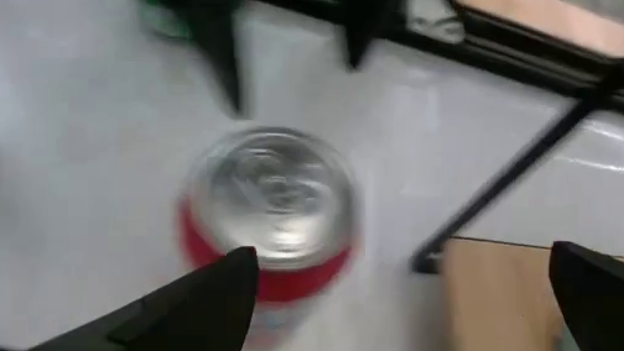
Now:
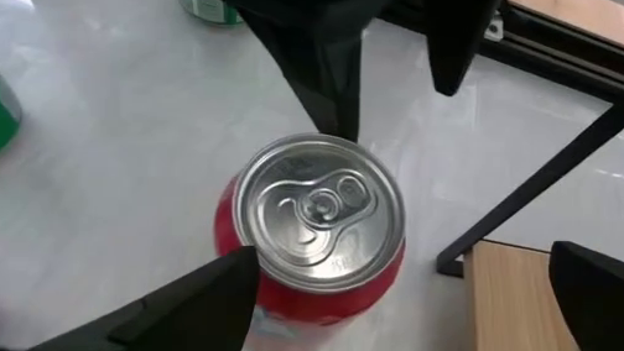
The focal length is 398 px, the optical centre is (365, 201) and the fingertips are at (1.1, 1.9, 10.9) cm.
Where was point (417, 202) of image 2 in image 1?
[386, 201]
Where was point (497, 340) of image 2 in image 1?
[475, 332]
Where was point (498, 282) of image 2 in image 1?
[473, 276]
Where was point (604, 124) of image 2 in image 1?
[558, 124]
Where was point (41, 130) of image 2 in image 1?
[1, 159]
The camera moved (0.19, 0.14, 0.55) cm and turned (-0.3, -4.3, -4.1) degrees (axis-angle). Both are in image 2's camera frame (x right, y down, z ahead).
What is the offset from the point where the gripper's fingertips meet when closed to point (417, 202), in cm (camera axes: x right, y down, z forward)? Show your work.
Same point in image 1: (386, 201)
Lens distortion: small
Without the rotation = (386, 201) rotated by (0.3, 4.3, 4.1) degrees = (416, 201)
Disparity in x = 416 − 417 = -1 px, too small to triangulate
Depth by eye ≈ 27.9 cm
Right of the camera = (x − centre x) × depth ÷ focal length = (417 − 365) × 27.9 ÷ 398 = 3.6 cm
Down from the camera = (y − centre y) × depth ÷ focal length = (202 − 201) × 27.9 ÷ 398 = 0.1 cm
Offset = (right, down, depth) − fingertips = (3.6, 0.1, 27.9) − (1.1, 1.9, 10.9) = (2.5, -1.8, 17.0) cm
Between the fingers? no
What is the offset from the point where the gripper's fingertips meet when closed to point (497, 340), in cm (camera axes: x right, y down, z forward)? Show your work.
Same point in image 1: (475, 332)
Lens distortion: small
Without the rotation = (475, 332) rotated by (0.3, 4.3, 4.1) degrees = (498, 341)
Disparity in x = 498 − 497 = 1 px, too small to triangulate
Depth by eye ≈ 19.7 cm
Right of the camera = (x − centre x) × depth ÷ focal length = (497 − 365) × 19.7 ÷ 398 = 6.5 cm
Down from the camera = (y − centre y) × depth ÷ focal length = (340 − 201) × 19.7 ÷ 398 = 6.9 cm
Offset = (right, down, depth) − fingertips = (6.5, 6.9, 19.7) − (1.1, 1.9, 10.9) = (5.4, 5.0, 8.8) cm
Between the fingers? no
